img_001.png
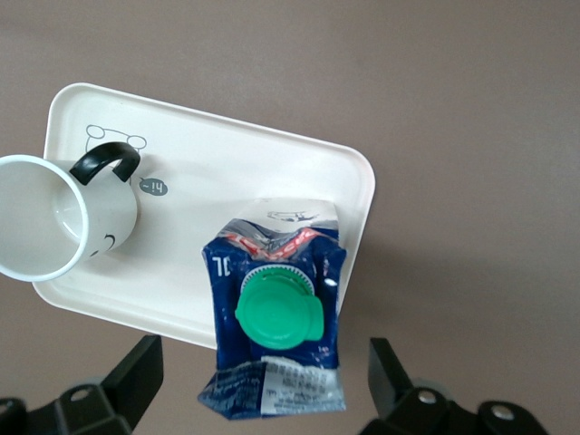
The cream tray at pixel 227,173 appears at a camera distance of 0.328 m.
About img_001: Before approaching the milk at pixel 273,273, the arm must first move 0.003 m to the right and 0.041 m up.
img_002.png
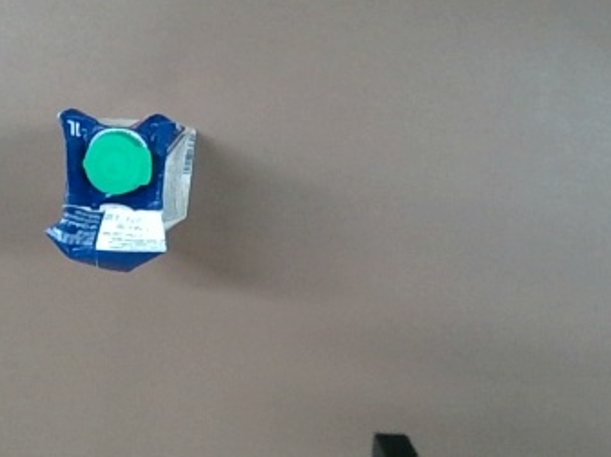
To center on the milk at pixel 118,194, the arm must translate left.
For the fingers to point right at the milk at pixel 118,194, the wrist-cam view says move up.
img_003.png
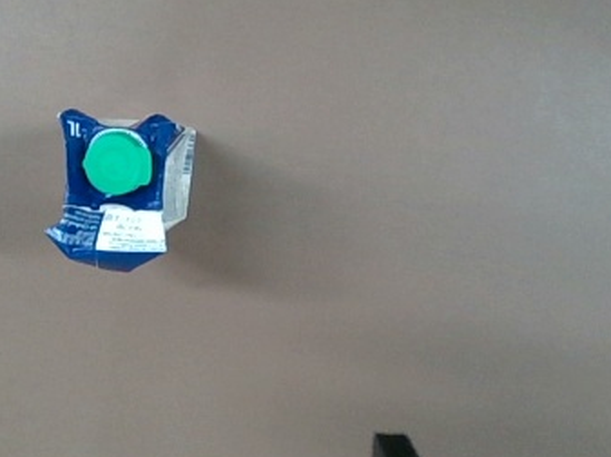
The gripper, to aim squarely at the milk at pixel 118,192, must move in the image up.
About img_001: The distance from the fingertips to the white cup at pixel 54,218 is 0.273 m.
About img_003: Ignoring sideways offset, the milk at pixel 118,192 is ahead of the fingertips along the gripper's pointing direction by 0.190 m.
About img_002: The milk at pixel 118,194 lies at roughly 0.348 m from the camera.
